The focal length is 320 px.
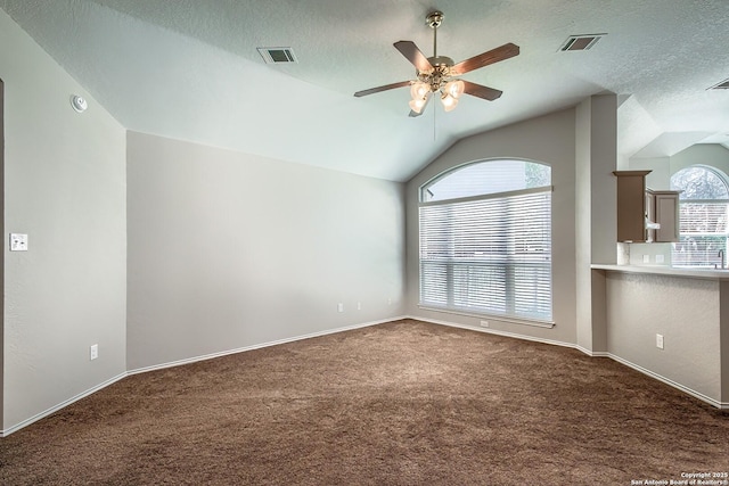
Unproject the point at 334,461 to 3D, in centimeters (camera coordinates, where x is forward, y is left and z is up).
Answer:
(188, 18, -128)

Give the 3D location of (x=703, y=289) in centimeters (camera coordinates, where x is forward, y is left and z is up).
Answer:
(267, -281, -39)

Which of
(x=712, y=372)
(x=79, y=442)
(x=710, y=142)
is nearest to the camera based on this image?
(x=79, y=442)

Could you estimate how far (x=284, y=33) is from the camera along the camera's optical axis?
258cm

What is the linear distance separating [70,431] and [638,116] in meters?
6.67

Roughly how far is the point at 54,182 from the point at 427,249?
16.1 ft

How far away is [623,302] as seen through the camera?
3.55 meters

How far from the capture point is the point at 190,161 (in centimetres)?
369

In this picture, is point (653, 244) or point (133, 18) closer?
point (133, 18)

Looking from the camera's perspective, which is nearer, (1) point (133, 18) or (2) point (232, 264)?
(1) point (133, 18)

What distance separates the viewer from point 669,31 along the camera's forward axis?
2.56 meters

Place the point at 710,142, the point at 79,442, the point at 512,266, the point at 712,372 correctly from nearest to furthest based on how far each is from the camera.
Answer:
the point at 79,442
the point at 712,372
the point at 512,266
the point at 710,142

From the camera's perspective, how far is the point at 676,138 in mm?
5160

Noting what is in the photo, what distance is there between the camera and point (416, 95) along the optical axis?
8.02 ft

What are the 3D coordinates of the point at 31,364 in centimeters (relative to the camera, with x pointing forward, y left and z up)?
(231, 239, -87)

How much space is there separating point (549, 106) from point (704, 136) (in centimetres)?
325

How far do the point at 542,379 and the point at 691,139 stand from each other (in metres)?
5.16

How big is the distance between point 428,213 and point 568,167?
7.41ft

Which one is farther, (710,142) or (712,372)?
(710,142)

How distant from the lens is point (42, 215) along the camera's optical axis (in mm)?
2418

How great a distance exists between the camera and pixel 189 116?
11.2 ft

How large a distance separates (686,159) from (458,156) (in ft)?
14.7

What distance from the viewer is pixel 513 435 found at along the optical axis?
2.13m
